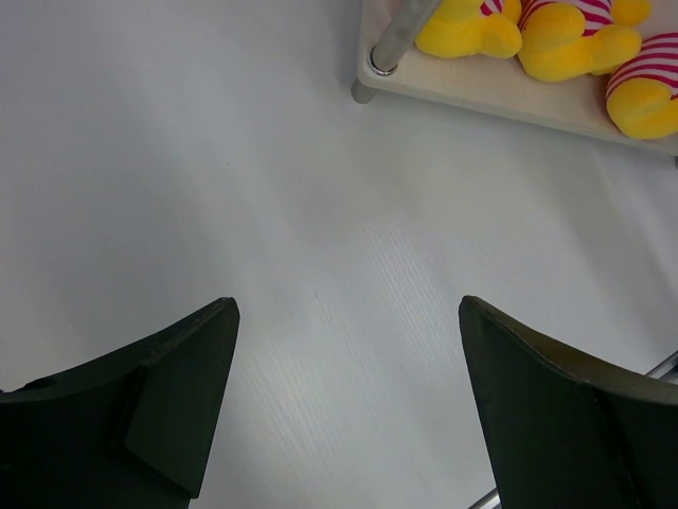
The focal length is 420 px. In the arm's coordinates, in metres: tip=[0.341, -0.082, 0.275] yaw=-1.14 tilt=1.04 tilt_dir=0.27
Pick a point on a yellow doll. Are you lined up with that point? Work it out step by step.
Yellow doll: at (464, 27)
Spot straight below the gripper: (280, 313)
Offset right in the picture ≈ 0.136 m
Offset up in the picture ≈ 0.236 m
Picture right, in the arm's axes = (cos(yaw), sin(yaw)) = (cos(-1.14), sin(-1.14)) = (0.418, -0.909)
Picture up, in the arm's axes = (-sin(yaw), cos(yaw)) = (0.909, 0.418)
Move = offset right × picture right + offset up × picture up = 0.136 × (0.418, -0.909) + 0.236 × (0.909, 0.418) = (0.271, -0.025) m
Target = tip + move = (0.341, -0.082) + (0.271, -0.025) = (0.612, -0.107) m
Distance to move = √(0.271² + (-0.025)²) = 0.272 m
Lined up (within 0.02 m)? 0.272 ≥ 0.02, so no
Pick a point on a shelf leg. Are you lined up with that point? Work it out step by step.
Shelf leg: at (408, 21)
Spot straight below the gripper: (280, 313)
Offset right in the picture ≈ 0.077 m
Offset up in the picture ≈ 0.215 m
Picture right, in the arm's axes = (cos(yaw), sin(yaw)) = (cos(-1.14), sin(-1.14)) = (0.418, -0.909)
Picture up, in the arm's axes = (-sin(yaw), cos(yaw)) = (0.909, 0.418)
Move = offset right × picture right + offset up × picture up = 0.077 × (0.418, -0.909) + 0.215 × (0.909, 0.418) = (0.228, 0.020) m
Target = tip + move = (0.341, -0.082) + (0.228, 0.020) = (0.569, -0.062) m
Distance to move = √(0.228² + 0.020²) = 0.229 m
Lined up (within 0.02 m)? 0.229 ≥ 0.02, so no
